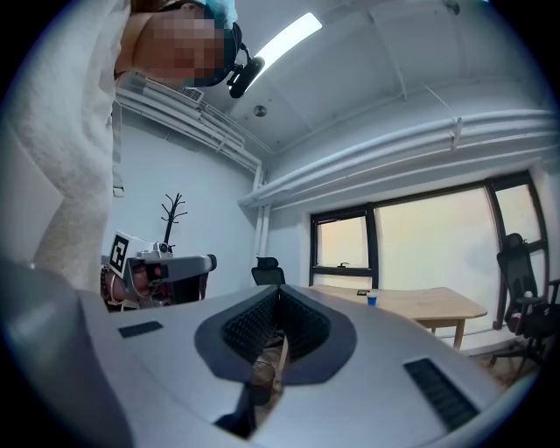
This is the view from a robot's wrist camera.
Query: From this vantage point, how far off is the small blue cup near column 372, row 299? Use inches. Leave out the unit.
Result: 26.3
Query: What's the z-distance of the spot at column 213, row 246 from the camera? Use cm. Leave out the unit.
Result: 202.9
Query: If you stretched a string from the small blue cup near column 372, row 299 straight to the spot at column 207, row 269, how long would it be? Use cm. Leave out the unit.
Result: 96.3
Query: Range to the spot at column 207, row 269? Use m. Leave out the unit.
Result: 0.187
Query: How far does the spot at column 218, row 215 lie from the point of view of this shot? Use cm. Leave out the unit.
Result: 216.6
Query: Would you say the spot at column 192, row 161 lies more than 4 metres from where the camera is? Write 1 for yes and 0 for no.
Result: 0
